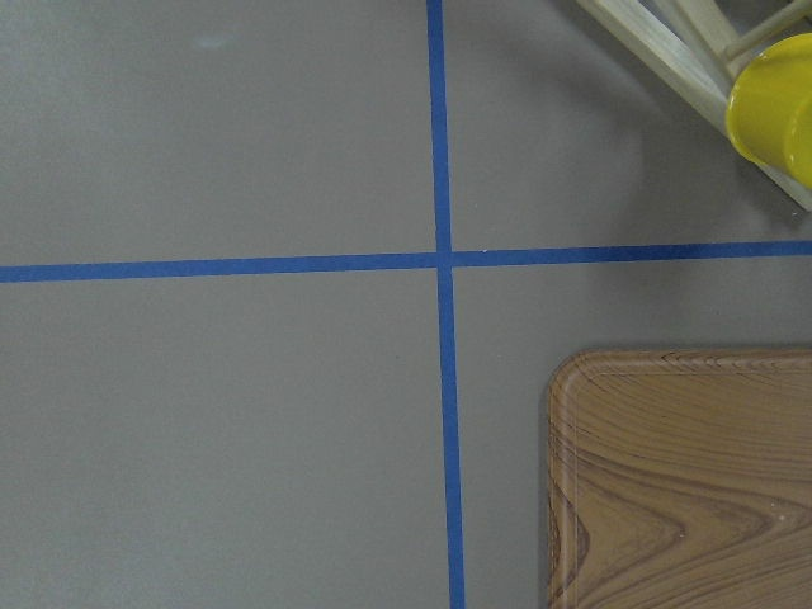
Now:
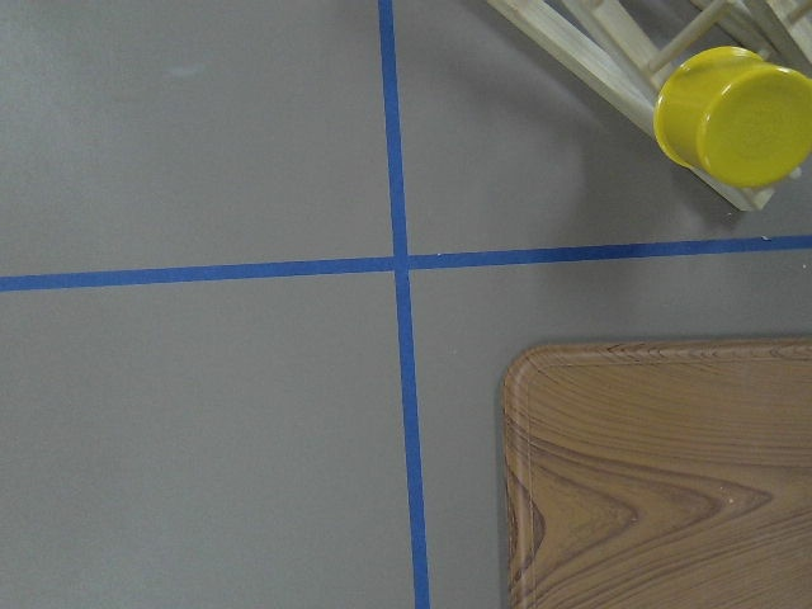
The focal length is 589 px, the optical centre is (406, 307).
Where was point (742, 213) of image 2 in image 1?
[808, 214]
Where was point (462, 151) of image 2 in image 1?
[513, 139]
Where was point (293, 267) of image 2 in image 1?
[328, 261]
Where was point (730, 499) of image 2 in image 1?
[780, 516]
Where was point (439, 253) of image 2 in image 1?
[485, 249]
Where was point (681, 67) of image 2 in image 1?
[760, 56]
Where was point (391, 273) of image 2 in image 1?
[433, 270]
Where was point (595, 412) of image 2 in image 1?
[647, 424]
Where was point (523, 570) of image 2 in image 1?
[565, 586]
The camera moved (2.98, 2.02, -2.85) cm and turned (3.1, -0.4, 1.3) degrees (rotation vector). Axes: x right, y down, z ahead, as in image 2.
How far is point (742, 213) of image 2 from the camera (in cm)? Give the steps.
Match in image 1: (808, 214)
Lens distortion: small
With the camera's turn undone = (808, 214) rotated by (-3.1, 0.4, -1.3) degrees = (809, 237)
Shift in x = 809 − 742 = 67 px
Pixels from centre = 809 − 406 = 403 px
Depth = (focal length × move right − pixels from centre × move ahead) / shift = (589 × 2.98 − 403 × (-2.85)) / 67 = (1755.22 − (-1148.55)) / 67 = 2903.77 / 67 = 43.3 cm
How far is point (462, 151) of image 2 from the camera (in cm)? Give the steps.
Match in image 1: (513, 139)
Lens distortion: small
With the camera's turn undone = (513, 139) rotated by (-3.1, 0.4, -1.3) degrees = (512, 170)
Shift in x = 512 − 462 = 50 px
Pixels from centre = 512 − 406 = 106 px
Depth = (focal length × move right − pixels from centre × move ahead) / shift = (589 × 2.98 − 106 × (-2.85)) / 50 = (1755.22 − (-302.1)) / 50 = 2057.32 / 50 = 41.1 cm
